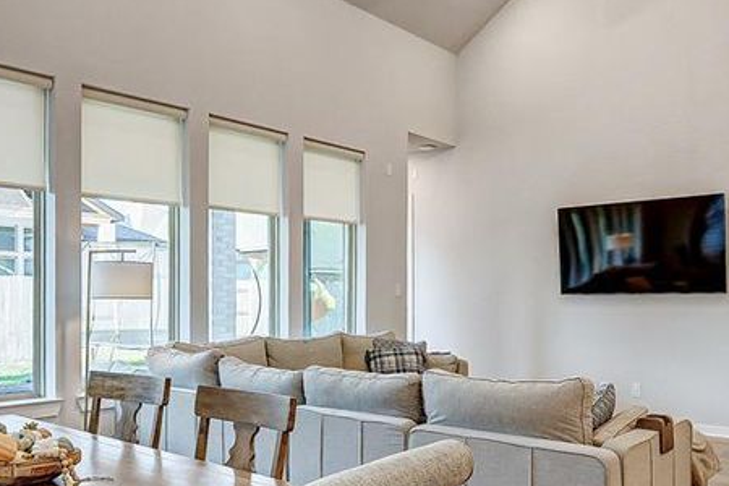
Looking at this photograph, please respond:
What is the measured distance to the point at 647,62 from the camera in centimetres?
667

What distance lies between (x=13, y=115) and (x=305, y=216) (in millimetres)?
2629

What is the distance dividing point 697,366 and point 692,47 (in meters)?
2.76

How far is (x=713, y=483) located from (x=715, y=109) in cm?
327

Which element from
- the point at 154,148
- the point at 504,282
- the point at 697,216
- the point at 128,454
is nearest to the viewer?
the point at 128,454

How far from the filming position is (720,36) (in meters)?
6.28

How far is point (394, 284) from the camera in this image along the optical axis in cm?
718

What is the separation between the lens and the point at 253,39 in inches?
231

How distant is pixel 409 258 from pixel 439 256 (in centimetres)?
35

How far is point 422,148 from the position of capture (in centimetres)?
812

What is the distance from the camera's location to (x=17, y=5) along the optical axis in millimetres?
4375

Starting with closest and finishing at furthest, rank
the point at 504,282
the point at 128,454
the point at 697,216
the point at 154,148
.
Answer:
the point at 128,454 < the point at 154,148 < the point at 697,216 < the point at 504,282

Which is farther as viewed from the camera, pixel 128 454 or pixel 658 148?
pixel 658 148

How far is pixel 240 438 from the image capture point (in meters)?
2.14

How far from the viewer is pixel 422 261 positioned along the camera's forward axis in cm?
821

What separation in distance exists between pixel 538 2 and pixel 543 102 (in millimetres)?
1011

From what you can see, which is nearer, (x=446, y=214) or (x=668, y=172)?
(x=668, y=172)

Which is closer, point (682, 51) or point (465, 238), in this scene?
point (682, 51)

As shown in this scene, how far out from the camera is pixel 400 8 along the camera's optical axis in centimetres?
714

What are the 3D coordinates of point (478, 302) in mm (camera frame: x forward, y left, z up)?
(7680, -1234, -666)

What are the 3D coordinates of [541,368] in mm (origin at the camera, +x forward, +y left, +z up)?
(7147, -1803, -1298)

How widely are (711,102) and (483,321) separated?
295 cm

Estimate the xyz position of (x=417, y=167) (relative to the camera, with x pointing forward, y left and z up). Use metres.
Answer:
(8.32, -0.60, 0.83)
